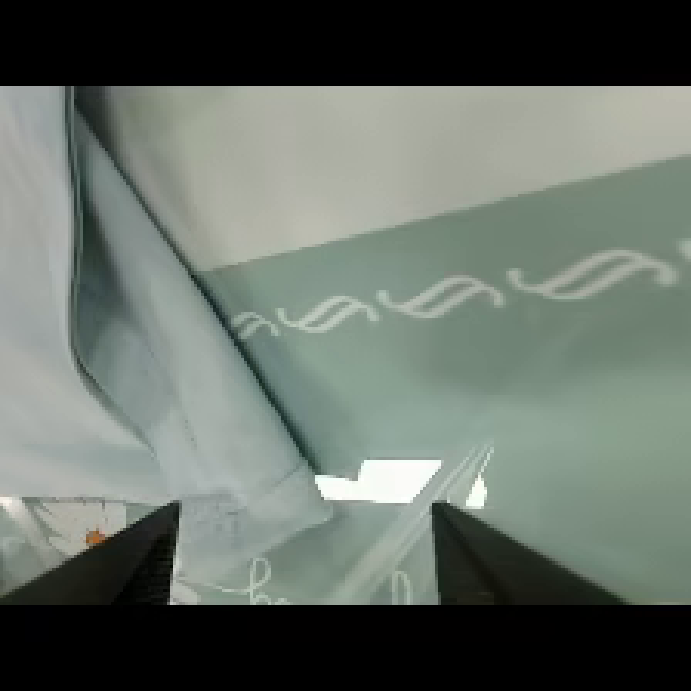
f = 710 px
distance from the surface at <232, 421> to the surface at <269, 424>?
=> roughly 14mm
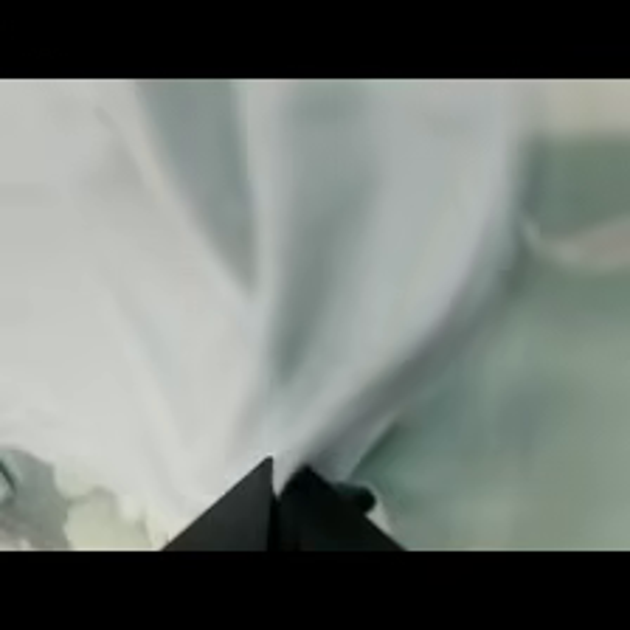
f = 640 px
distance from the surface at <561, 392> to the surface at <232, 510>?
=> roughly 91mm
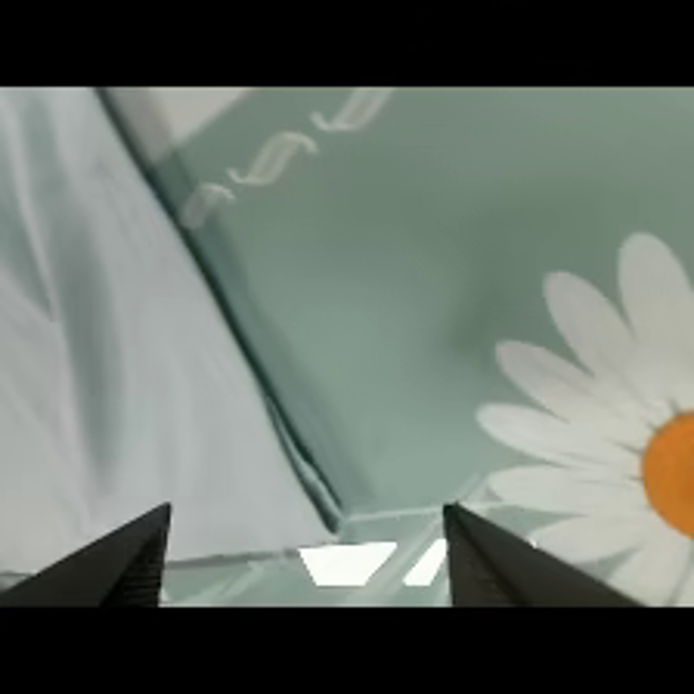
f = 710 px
distance from the surface at <140, 540> to the surface at <475, 568>?
=> roughly 80mm
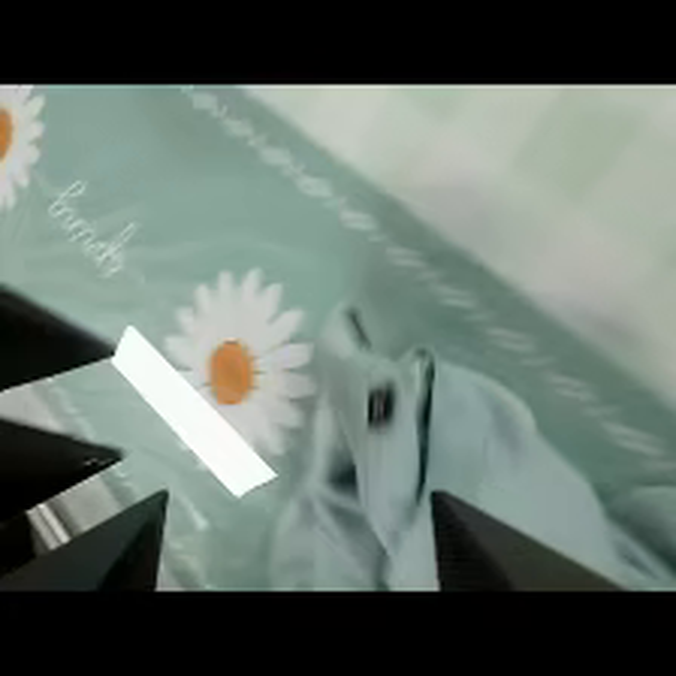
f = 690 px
distance from the surface at <439, 484> to the surface at <255, 405>?
=> roughly 131mm
